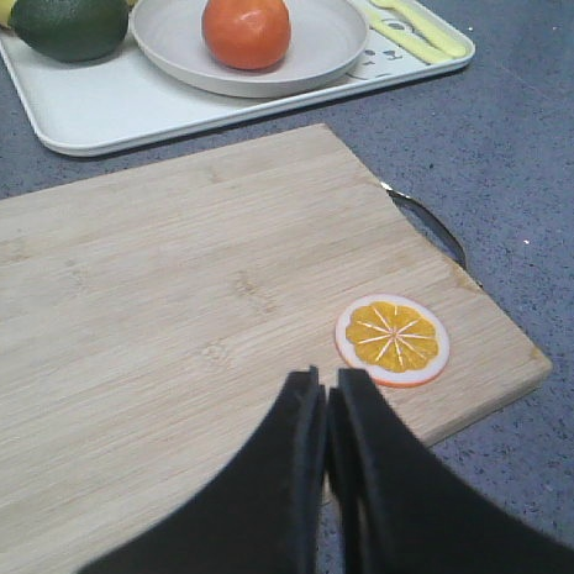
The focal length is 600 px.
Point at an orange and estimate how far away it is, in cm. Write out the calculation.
Position in the image: (245, 31)
Edge pixels: (203, 35), (290, 35)
Size in pixels = 290 − 203 = 87 px
Real size ≈ 6.9 cm
Distance from the camera = focal length × real size / size in pixels = 600 × 6.9 / 87 = 47.6 cm
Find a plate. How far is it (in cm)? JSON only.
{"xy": [330, 30], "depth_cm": 57.3}
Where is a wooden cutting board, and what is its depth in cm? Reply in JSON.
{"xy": [124, 317], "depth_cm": 30.9}
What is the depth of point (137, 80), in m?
0.48
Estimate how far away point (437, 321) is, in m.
0.32
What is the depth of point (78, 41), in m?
0.46
